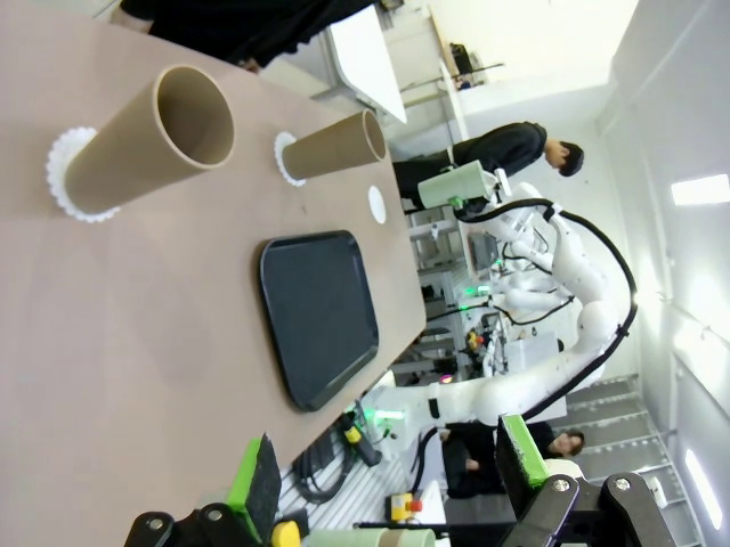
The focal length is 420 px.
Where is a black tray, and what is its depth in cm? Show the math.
Pixel: (315, 291)
Endpoints: (302, 236), (338, 391)
Span in the image = sqrt((338 - 302)**2 + (391 - 236)**2) = 159 px
True span ~ 26.1 cm
Distance from the camera = focal length * true span / span in the image = 420 * 26.1 / 159 = 68.9 cm
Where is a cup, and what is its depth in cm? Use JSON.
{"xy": [115, 171], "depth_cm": 27.2}
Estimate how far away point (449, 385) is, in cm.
108.7
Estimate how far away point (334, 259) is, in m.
0.768
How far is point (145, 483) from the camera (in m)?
0.327
